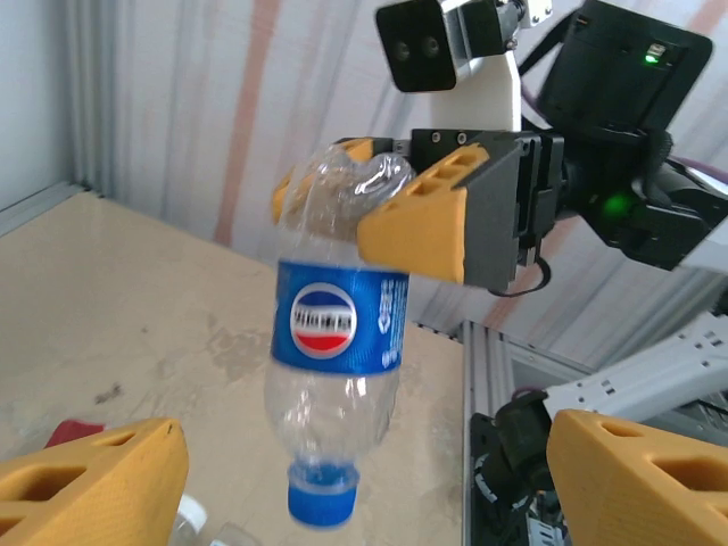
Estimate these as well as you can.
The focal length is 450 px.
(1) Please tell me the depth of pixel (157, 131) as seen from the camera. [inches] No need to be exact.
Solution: around 29 in
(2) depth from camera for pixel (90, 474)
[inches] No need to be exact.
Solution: around 3 in
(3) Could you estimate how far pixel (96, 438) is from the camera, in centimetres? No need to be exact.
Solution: around 8 cm
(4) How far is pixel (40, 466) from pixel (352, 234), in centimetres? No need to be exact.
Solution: around 12 cm
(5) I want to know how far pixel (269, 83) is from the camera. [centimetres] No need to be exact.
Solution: around 66 cm
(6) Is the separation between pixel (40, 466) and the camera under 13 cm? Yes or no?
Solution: yes
